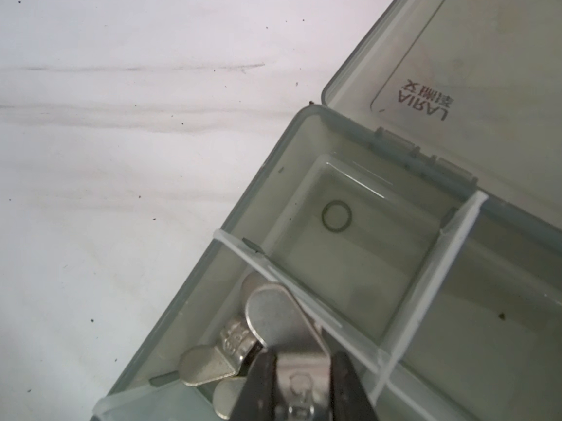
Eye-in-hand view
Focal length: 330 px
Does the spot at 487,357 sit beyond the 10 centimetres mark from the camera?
yes
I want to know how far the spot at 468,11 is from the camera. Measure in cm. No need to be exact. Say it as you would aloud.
eighteen centimetres
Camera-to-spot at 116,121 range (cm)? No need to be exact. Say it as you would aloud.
twenty-three centimetres
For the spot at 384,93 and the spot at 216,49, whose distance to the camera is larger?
the spot at 216,49
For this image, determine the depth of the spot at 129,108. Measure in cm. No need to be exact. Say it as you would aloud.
twenty-three centimetres
